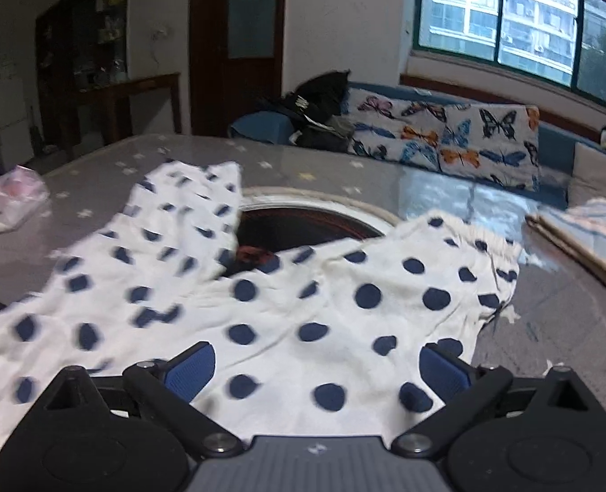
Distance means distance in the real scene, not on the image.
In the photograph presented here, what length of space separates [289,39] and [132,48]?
1.646m

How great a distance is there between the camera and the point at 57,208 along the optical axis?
0.397 m

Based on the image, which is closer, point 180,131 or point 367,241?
point 367,241

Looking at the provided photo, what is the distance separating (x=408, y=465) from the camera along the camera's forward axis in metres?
0.046

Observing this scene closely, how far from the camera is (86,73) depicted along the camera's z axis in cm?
287.0

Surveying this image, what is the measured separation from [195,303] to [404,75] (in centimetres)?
225.0

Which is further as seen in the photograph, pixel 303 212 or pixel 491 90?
pixel 491 90

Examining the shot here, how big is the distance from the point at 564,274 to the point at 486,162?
1505 millimetres

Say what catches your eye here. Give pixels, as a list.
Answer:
- pink plastic bag (0, 202)

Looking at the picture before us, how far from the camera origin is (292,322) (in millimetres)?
232

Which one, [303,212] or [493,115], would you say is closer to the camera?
[303,212]

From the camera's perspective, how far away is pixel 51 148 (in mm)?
3548

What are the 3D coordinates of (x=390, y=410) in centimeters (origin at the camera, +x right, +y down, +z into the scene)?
(5.0, 9.4, 17.0)

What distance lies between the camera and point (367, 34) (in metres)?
1.758

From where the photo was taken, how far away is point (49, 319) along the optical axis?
7.56 inches

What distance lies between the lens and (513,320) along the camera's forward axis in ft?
0.756

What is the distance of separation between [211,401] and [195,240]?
172 millimetres

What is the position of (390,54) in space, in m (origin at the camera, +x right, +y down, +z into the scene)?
(0.530, -1.206, 1.778)
